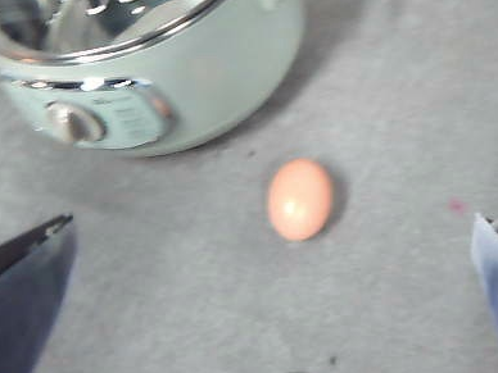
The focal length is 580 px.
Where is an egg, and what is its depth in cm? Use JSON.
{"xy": [299, 196], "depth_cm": 38.7}
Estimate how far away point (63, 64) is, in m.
0.361
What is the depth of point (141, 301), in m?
0.406
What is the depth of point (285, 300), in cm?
38.8
